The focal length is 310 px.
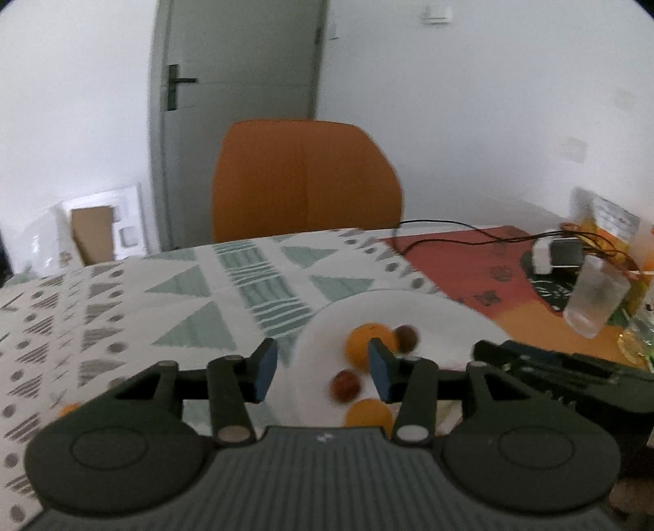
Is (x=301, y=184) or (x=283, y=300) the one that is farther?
(x=301, y=184)

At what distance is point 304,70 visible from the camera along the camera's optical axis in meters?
1.367

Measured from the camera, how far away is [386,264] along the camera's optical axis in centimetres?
39.4

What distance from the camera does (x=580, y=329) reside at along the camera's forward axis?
31.8 cm

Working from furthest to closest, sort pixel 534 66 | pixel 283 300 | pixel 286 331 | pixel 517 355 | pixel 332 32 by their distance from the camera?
pixel 332 32 → pixel 534 66 → pixel 283 300 → pixel 286 331 → pixel 517 355

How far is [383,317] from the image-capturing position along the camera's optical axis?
275mm

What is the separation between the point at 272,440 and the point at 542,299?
19.20 inches

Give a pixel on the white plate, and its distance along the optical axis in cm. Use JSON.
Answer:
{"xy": [446, 315], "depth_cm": 27.8}

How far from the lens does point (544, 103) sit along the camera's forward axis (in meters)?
0.524

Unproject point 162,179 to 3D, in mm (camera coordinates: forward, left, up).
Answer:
(1319, 812, 468)

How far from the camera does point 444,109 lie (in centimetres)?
82.4

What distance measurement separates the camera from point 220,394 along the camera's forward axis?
0.247 ft

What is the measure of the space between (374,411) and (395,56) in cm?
121.0

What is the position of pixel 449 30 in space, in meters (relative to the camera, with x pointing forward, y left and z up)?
(0.686, -0.402, 0.787)

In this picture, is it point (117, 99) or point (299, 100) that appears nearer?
point (117, 99)

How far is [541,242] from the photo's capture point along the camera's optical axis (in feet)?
1.511

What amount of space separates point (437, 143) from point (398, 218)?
0.368 meters

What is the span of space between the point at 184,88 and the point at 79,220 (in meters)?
0.832
